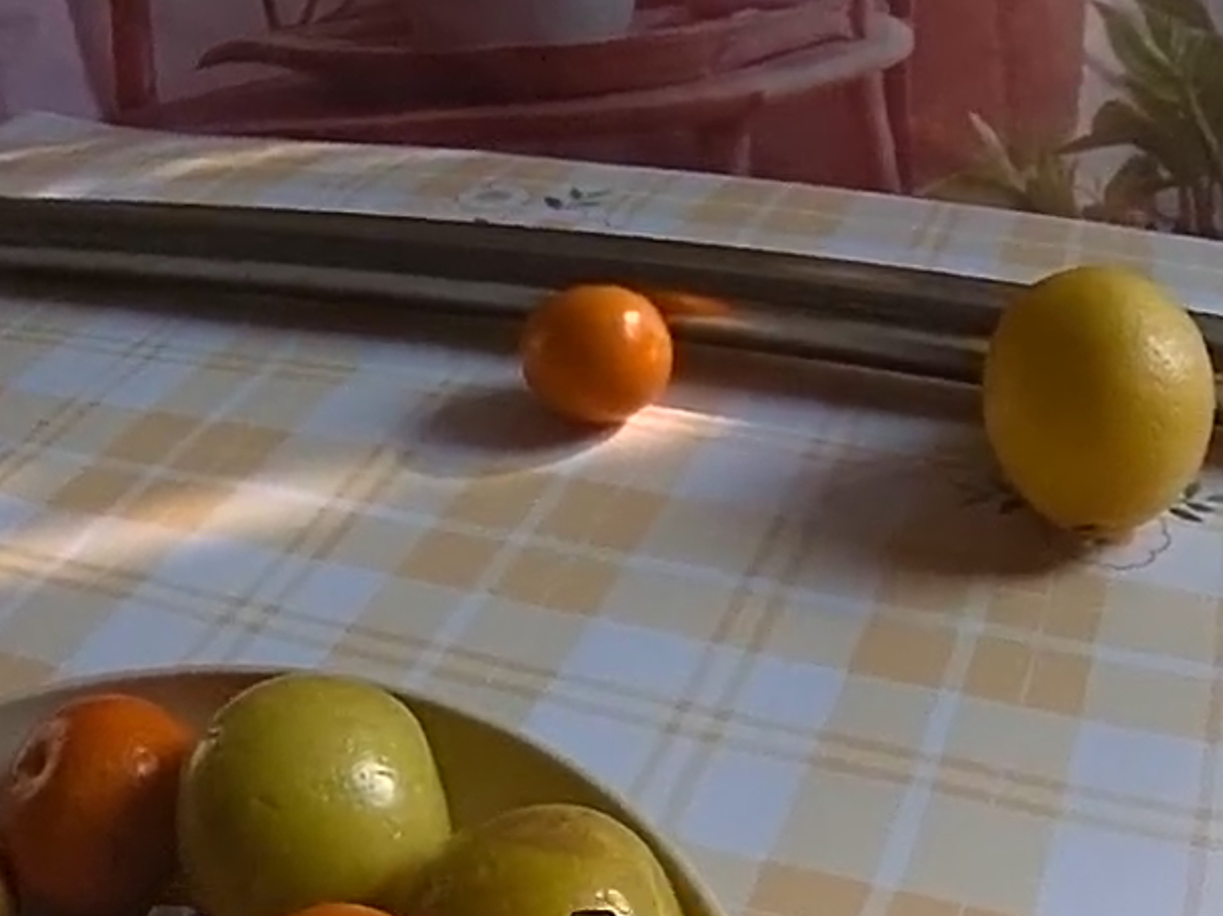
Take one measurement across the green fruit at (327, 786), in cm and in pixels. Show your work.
True span ≈ 4.1 cm
Edge pixels: (181, 838), (431, 751)
Span in pixels = sqrt((431 - 181)^2 + (838 - 751)^2) = 265 px
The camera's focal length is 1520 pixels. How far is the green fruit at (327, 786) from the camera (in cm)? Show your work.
Depth = focal length * true span / span in pixels = 1520 * 4.1 / 265 = 23.5 cm
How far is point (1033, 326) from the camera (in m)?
0.31
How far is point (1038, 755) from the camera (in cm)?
27.0
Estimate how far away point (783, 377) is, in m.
0.39
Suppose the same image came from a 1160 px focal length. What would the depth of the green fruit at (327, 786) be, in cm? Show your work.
Depth = focal length * true span / span in pixels = 1160 * 4.1 / 265 = 17.9 cm
